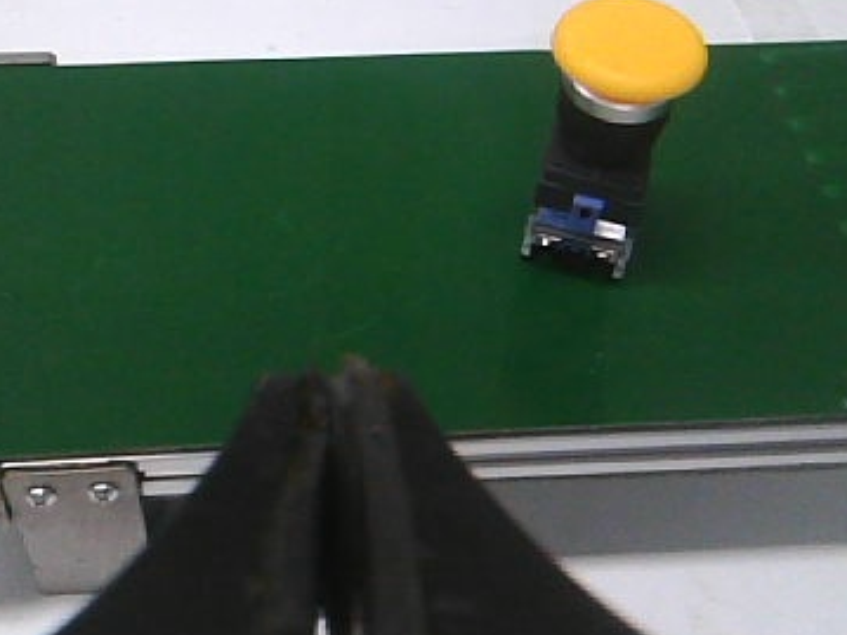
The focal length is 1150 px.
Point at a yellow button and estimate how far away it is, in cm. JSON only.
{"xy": [626, 48], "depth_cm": 30.2}
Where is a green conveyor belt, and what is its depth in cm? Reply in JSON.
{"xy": [29, 260], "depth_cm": 33.5}
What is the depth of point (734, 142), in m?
0.37
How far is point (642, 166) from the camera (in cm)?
31.7
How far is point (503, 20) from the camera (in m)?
0.52
